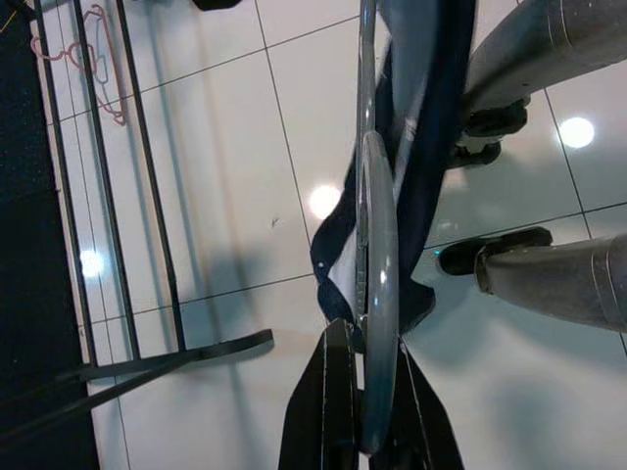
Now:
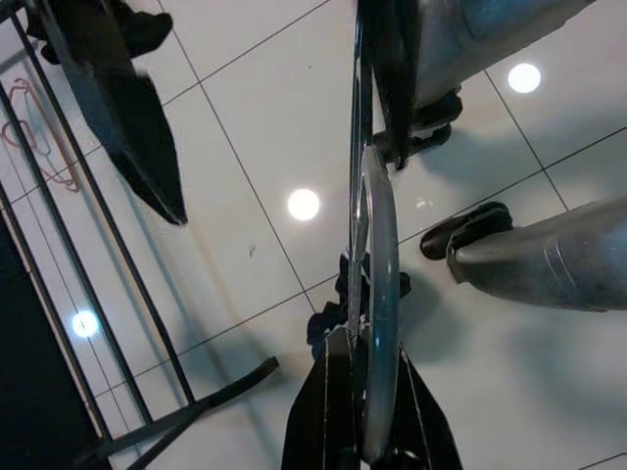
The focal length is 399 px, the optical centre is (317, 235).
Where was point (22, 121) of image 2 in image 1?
[89, 45]
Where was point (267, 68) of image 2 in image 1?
[335, 50]
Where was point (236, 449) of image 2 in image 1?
[211, 409]
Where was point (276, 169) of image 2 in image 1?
[319, 149]
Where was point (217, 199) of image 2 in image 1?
[255, 164]
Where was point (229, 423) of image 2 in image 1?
[211, 381]
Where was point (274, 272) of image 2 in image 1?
[291, 248]
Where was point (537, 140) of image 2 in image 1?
[584, 181]
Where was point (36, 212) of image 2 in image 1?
[80, 135]
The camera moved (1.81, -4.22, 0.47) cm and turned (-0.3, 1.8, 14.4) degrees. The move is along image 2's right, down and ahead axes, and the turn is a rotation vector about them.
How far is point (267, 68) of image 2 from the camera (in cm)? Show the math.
Match in image 1: (335, 50)
Lens distortion: small
With the camera's turn undone = (335, 50) rotated by (0.3, -1.8, -14.4) degrees = (276, 50)
Parallax in y = 50 - 68 = -18 px
Pixels from centre = 50 - 235 = -185 px
Depth = (focal length * move down - pixels from centre * move ahead) / parallax = (399 * (-4.22) - (-185) * 0.47) / (-18) = (-1683.78 - (-86.95)) / (-18) = -1596.83 / (-18) = 88.7 cm
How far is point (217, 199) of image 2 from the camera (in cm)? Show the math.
Match in image 1: (255, 164)
Lens distortion: small
With the camera's turn undone = (255, 164) rotated by (0.3, -1.8, -14.4) degrees = (226, 181)
Parallax in y = 181 - 199 = -18 px
Pixels from centre = 181 - 235 = -54 px
Depth = (focal length * move down - pixels from centre * move ahead) / parallax = (399 * (-4.22) - (-54) * 0.47) / (-18) = (-1683.78 - (-25.38)) / (-18) = -1658.4 / (-18) = 92.1 cm
